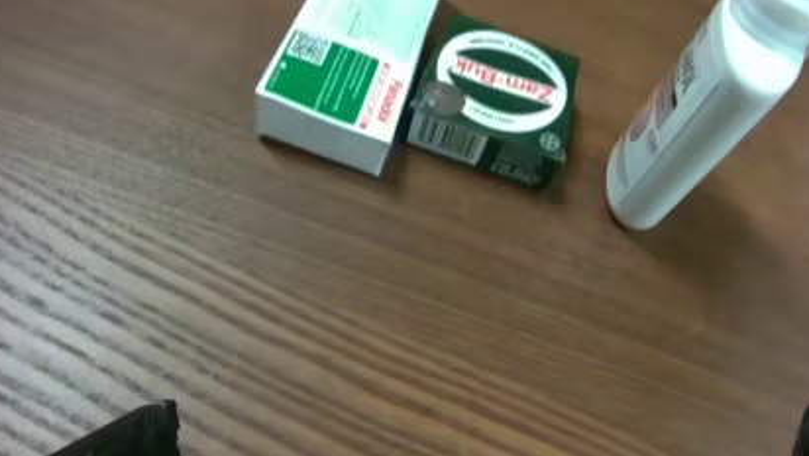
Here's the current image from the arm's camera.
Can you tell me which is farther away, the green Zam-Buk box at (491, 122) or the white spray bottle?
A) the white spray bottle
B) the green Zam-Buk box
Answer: B
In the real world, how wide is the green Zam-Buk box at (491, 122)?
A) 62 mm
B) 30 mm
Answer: A
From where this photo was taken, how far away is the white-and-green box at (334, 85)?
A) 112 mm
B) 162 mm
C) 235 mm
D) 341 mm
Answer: C
